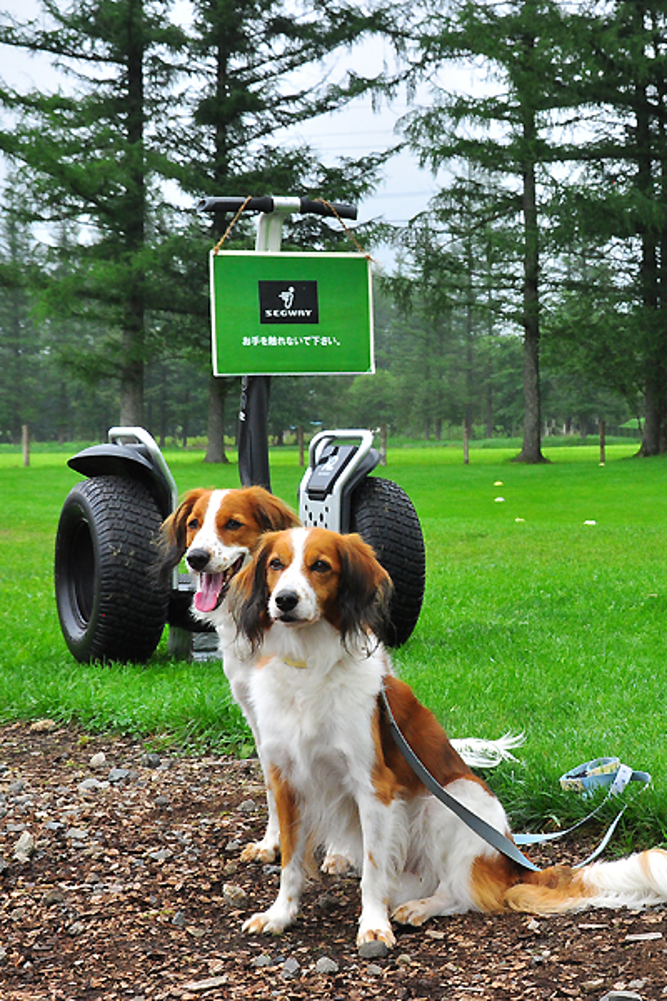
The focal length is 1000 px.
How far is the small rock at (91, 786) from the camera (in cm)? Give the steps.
Edges: (76, 787), (109, 783)
True size: about 11.7 cm
Size in pixels = sqrt((109 - 76)^2 + (787 - 783)^2) = 33 px
Depth = focal length * true size / size in pixels = 1000 * 11.7 / 33 = 354.5 cm
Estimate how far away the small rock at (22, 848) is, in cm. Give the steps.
Edges: (31, 833), (14, 859)
True size: about 9.3 cm
Size in pixels = sqrt((31 - 14)^2 + (859 - 833)^2) = 31 px
Depth = focal length * true size / size in pixels = 1000 * 9.3 / 31 = 300.0 cm
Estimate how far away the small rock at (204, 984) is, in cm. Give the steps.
Edges: (182, 989), (227, 979)
True size: about 10.3 cm
Size in pixels = sqrt((227 - 182)^2 + (989 - 979)^2) = 46 px
Depth = focal length * true size / size in pixels = 1000 * 10.3 / 46 = 223.9 cm
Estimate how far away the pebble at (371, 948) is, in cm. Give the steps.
Edges: (358, 953), (388, 948)
True size: about 7.3 cm
Size in pixels = sqrt((388 - 358)^2 + (953 - 948)^2) = 30 px
Depth = focal length * true size / size in pixels = 1000 * 7.3 / 30 = 243.3 cm
